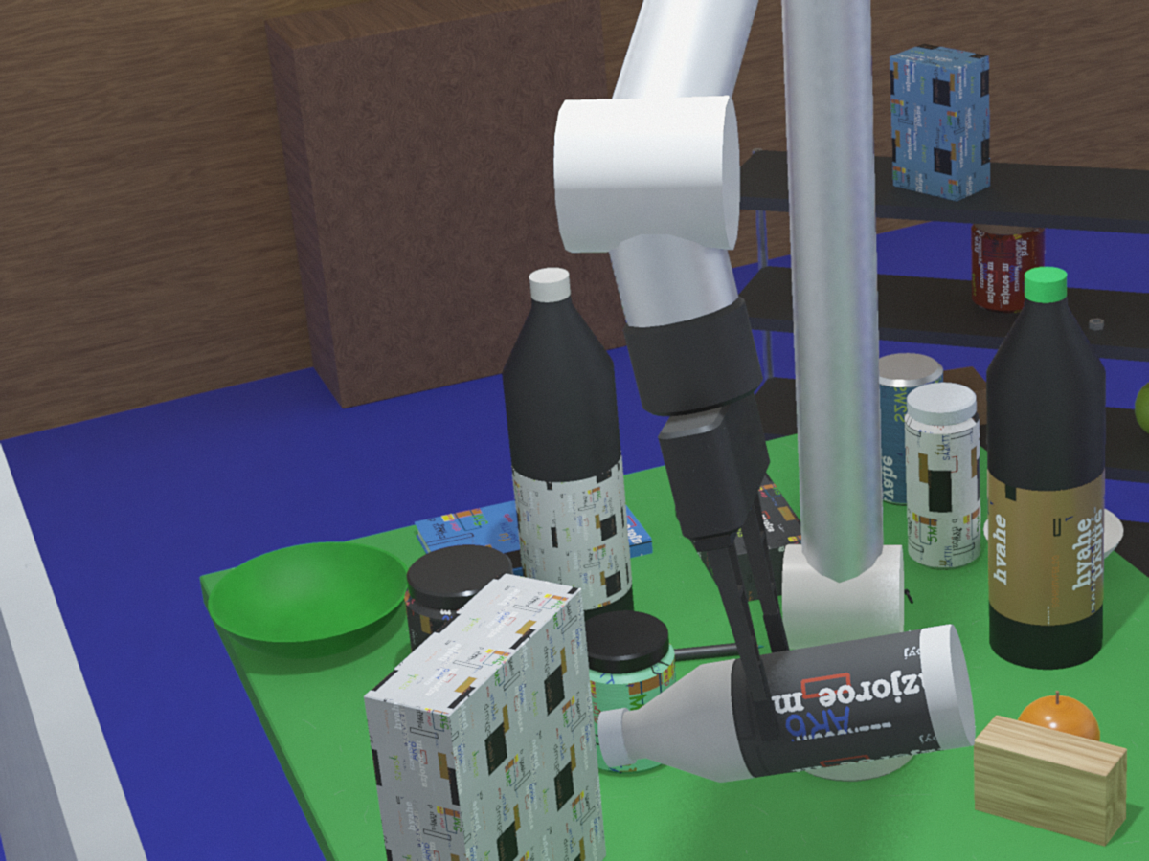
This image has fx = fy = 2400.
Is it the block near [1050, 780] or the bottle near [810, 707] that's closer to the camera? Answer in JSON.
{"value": "bottle"}
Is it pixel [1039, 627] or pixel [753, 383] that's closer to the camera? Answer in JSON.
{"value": "pixel [753, 383]"}
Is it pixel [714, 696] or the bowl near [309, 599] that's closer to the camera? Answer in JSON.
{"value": "pixel [714, 696]"}
